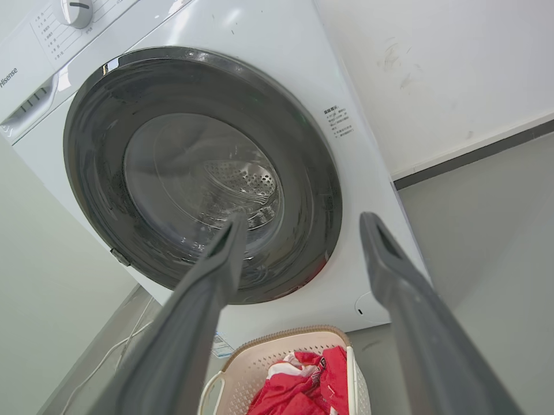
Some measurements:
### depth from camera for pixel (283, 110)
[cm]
37.4

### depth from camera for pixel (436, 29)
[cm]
78.7

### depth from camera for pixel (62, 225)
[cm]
127.9

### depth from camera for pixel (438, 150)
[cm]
97.0

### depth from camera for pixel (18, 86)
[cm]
48.1

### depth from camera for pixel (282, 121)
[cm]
38.7

